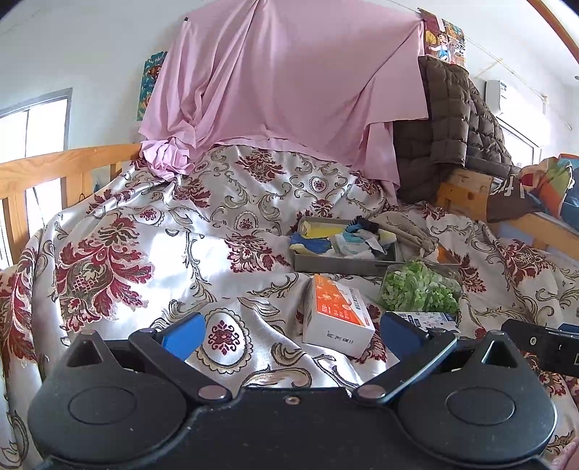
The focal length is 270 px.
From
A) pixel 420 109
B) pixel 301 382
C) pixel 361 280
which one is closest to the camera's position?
pixel 301 382

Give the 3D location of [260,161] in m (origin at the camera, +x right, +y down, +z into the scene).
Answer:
(-0.112, -0.299, 0.876)

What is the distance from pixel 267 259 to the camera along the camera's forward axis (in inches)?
19.61

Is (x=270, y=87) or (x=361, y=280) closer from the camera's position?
(x=361, y=280)

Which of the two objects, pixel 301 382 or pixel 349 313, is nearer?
pixel 301 382

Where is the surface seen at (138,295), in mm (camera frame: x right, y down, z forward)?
(-176, 51, 268)

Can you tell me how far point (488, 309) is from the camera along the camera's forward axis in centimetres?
41.6

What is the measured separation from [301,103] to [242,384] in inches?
47.53

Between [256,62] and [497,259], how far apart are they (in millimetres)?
1214

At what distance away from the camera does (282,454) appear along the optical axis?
0.04 metres

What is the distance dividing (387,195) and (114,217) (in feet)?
2.87

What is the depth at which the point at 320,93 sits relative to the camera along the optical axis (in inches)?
44.34

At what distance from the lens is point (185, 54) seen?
966 mm

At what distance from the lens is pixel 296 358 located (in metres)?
0.26

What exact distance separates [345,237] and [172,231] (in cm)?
32.5

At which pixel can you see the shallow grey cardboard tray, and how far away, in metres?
[340,264], 0.516 metres

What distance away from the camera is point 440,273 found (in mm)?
447

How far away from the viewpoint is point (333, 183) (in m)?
0.85

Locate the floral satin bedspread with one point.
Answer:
[152,260]
